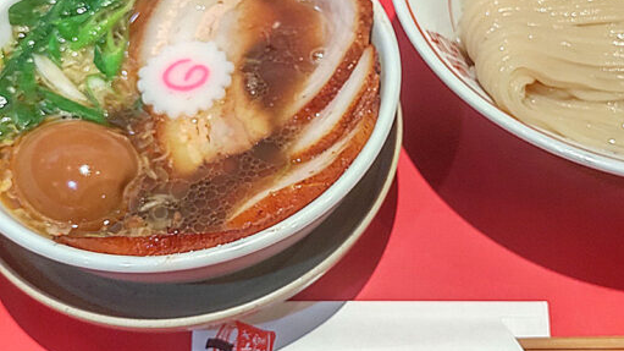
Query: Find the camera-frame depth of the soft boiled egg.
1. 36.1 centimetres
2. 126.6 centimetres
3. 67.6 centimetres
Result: 1
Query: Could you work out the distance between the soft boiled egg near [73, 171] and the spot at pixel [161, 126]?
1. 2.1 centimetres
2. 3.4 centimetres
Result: 2
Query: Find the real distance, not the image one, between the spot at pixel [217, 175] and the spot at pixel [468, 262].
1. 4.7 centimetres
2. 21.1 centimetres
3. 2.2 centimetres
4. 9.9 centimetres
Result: 4
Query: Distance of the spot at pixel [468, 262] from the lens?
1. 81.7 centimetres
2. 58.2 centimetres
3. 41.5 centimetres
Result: 3
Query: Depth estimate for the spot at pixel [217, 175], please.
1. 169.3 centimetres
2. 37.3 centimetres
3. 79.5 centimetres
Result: 2
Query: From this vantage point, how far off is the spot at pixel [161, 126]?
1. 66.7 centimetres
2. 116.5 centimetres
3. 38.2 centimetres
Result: 3
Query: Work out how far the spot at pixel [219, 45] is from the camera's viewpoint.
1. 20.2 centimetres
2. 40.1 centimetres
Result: 2
